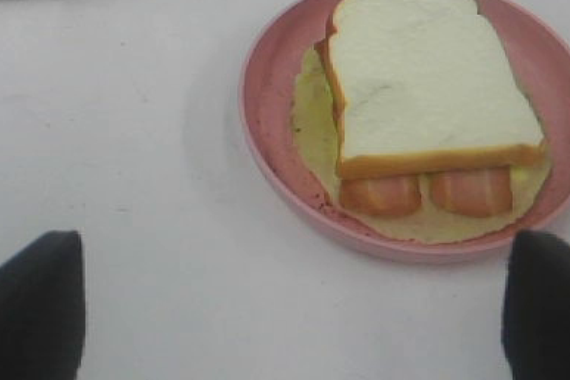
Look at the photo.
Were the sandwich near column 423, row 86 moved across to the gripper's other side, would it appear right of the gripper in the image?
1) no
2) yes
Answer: 1
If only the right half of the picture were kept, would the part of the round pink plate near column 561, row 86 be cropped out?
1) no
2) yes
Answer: 1
